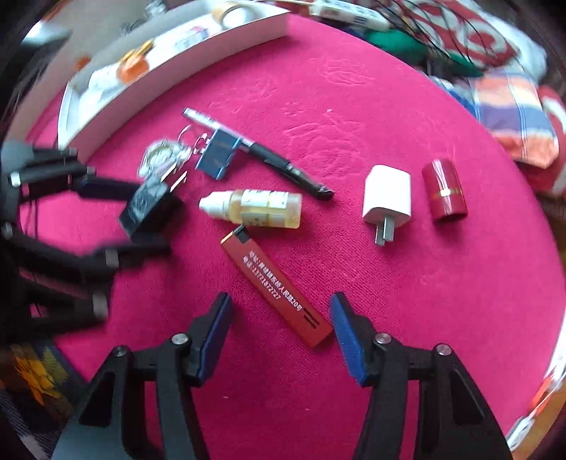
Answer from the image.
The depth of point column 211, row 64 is 0.17 meters.
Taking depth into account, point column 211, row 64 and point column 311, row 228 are 0.21 meters apart.
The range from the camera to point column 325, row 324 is 0.11 meters.
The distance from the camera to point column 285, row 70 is 0.16 meters.
